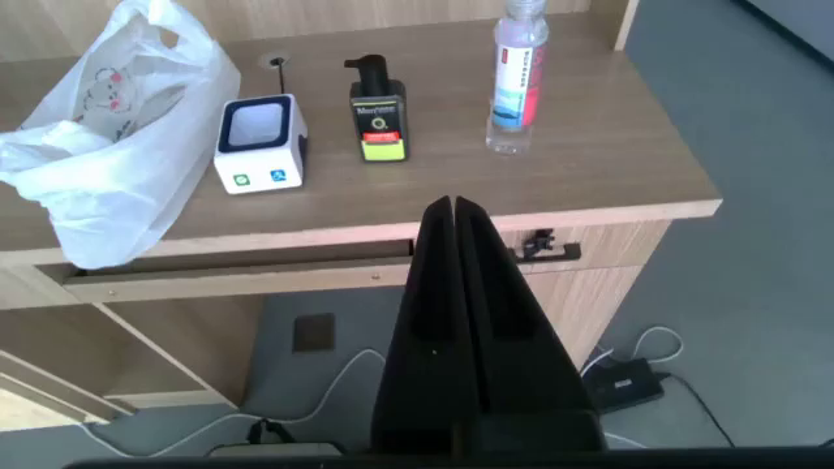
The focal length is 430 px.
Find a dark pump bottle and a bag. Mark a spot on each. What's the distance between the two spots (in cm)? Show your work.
Dark pump bottle: pixel (378, 111), depth ≈ 50.3 cm
Bag: pixel (112, 124), depth ≈ 58.0 cm
Difference across the image ≈ 37.4 cm
Depth difference = 58.0 - 50.3 = 7.7 cm
Total distance = sqrt(difference across the image^2 + depth difference^2) = sqrt(37.4^2 + 7.7^2) = 38.2 cm
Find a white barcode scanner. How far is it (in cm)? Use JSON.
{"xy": [261, 143], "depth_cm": 50.9}
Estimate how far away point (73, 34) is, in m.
0.77
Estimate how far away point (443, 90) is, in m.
0.65
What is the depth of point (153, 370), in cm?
103.8
